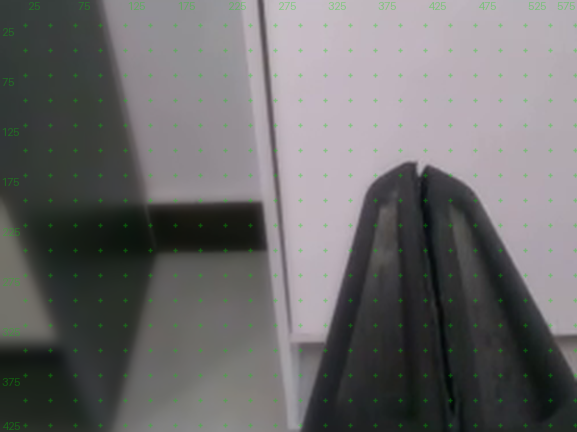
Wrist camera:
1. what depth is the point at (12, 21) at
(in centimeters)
~53.3cm
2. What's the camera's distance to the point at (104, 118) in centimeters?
~72.3cm
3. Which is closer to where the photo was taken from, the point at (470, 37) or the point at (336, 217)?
The point at (470, 37)
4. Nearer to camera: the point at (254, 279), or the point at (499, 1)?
The point at (499, 1)
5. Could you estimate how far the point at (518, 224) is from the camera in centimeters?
~52.6cm
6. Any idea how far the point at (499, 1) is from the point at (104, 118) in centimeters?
~41.9cm
